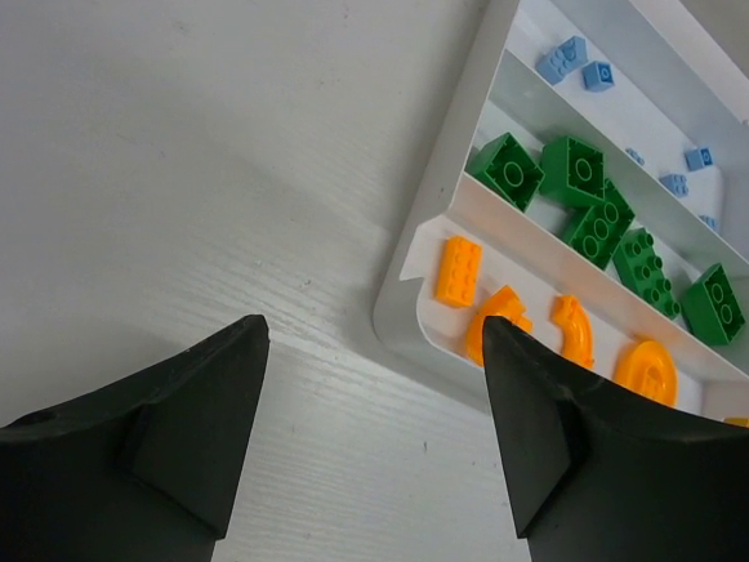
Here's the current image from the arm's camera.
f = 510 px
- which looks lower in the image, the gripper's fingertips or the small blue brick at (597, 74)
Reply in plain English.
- In the image, the gripper's fingertips appear lower than the small blue brick at (597, 74).
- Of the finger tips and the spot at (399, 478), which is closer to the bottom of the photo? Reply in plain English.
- The spot at (399, 478) is nearer the bottom of the photo than the finger tips.
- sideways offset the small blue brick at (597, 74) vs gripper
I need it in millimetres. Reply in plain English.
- Centering the tool tip on the small blue brick at (597, 74) calls for a sideways translation of 135 millimetres to the right.
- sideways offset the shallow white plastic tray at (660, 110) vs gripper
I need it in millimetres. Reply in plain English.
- Centering the tool tip on the shallow white plastic tray at (660, 110) calls for a sideways translation of 204 millimetres to the right.
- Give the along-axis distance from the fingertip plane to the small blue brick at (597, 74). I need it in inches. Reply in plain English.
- The forward distance from the fingertips along the approach axis to the small blue brick at (597, 74) is 8.8 inches.
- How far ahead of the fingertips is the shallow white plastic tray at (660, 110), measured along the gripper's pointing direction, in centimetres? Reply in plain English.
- The gripper's remaining advance to be level with the shallow white plastic tray at (660, 110) is 25.2 centimetres.
